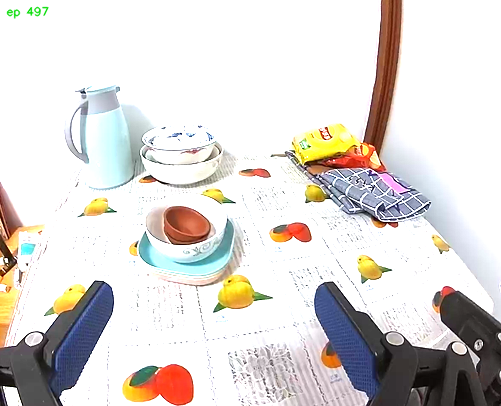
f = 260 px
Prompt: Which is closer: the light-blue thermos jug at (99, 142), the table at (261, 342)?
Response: The table.

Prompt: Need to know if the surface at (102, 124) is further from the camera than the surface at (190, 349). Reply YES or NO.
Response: YES.

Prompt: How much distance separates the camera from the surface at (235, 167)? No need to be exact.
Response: Around 688 mm.

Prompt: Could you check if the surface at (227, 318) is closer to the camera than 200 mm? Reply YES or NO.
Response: NO.

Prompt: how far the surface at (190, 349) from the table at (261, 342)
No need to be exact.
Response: Around 89 mm.

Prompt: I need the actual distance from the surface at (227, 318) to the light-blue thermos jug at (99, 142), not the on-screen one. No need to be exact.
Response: Around 441 mm.

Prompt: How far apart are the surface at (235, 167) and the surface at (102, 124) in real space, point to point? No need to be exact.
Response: Around 351 mm.

